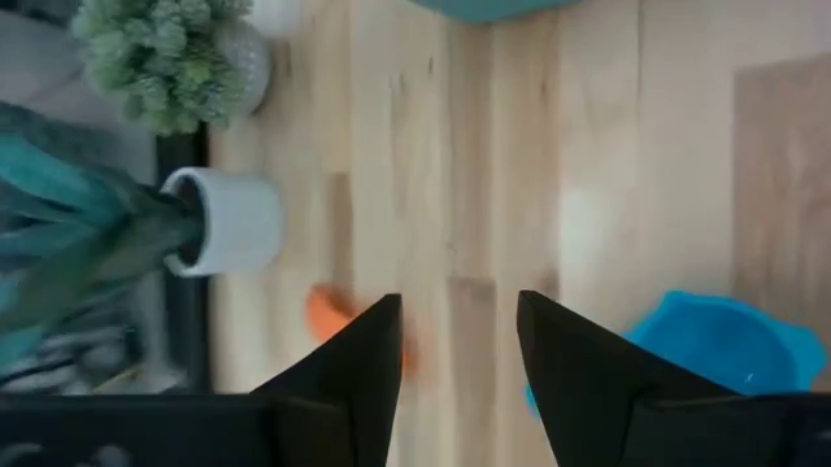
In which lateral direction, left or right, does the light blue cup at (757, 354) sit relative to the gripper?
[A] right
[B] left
A
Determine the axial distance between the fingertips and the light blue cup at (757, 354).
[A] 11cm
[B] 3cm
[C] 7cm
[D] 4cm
C
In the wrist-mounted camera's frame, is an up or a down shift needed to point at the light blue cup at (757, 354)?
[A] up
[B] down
B
